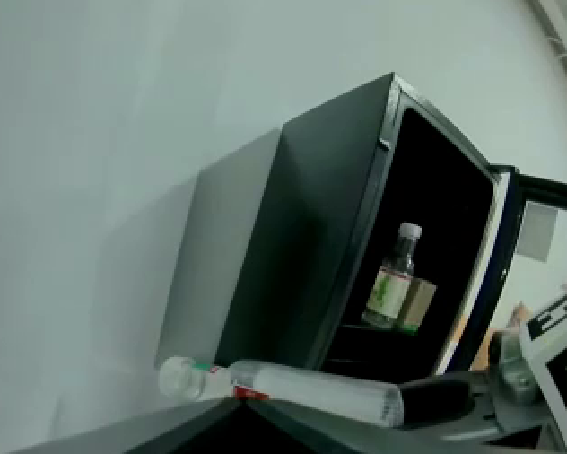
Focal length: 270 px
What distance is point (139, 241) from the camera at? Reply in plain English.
That's 19.1in.
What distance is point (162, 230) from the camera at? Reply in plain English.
That's 20.0in.
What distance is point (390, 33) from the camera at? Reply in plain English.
That's 30.9in.
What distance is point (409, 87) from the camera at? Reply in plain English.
That's 15.0in.
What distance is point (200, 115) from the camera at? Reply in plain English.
That's 20.6in.
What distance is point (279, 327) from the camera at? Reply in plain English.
That's 17.7in.
